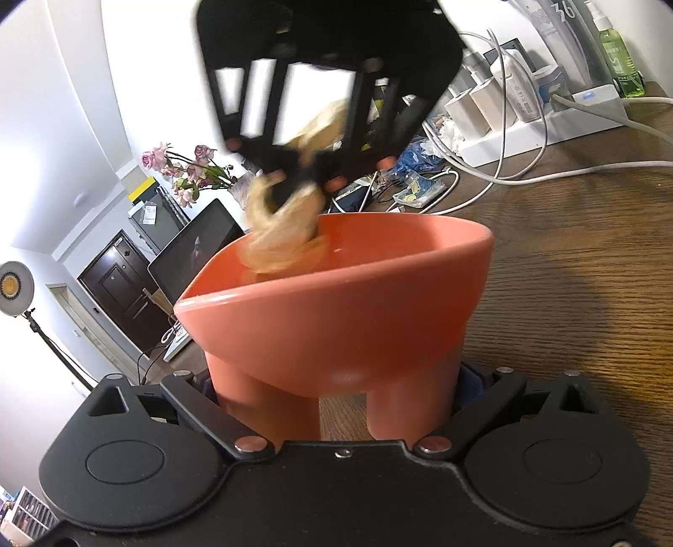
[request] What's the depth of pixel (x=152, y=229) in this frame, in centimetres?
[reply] 317.2
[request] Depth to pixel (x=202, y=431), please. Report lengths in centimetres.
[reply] 6.7
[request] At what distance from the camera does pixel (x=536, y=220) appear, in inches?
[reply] 8.0
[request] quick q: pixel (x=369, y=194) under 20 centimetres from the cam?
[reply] no
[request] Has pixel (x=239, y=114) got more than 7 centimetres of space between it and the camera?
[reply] yes
